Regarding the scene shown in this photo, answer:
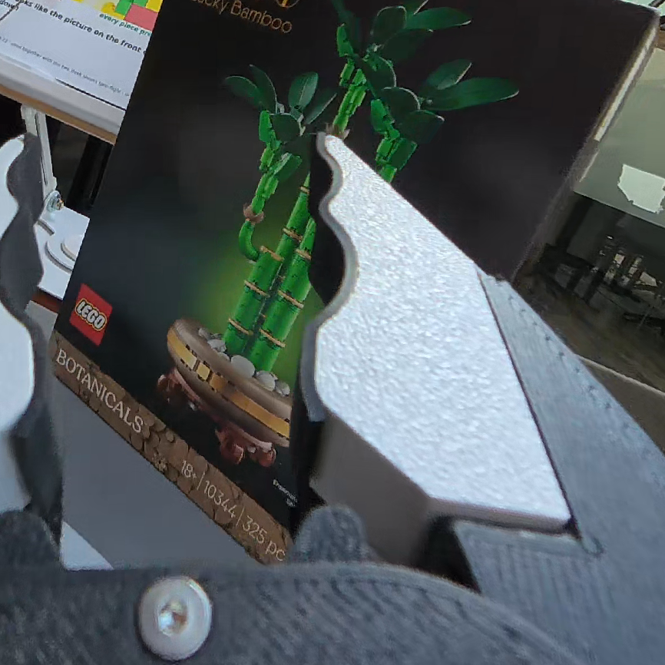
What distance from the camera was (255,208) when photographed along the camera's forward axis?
0.868ft

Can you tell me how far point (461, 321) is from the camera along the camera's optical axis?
91 millimetres

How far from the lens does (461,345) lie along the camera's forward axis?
0.088m

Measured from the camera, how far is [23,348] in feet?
0.245

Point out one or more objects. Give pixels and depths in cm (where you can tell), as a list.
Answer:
- upright lego set box (475, 164): 23.0 cm
- stand (64, 233)

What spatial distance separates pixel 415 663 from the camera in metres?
0.058

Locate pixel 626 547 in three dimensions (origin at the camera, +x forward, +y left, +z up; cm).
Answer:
(7.3, -2.6, -1.8)

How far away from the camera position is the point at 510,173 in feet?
0.744

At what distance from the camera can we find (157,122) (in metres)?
0.273

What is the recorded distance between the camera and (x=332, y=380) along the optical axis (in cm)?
8.0

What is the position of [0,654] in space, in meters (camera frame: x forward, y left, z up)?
(0.051, 0.026, -0.024)
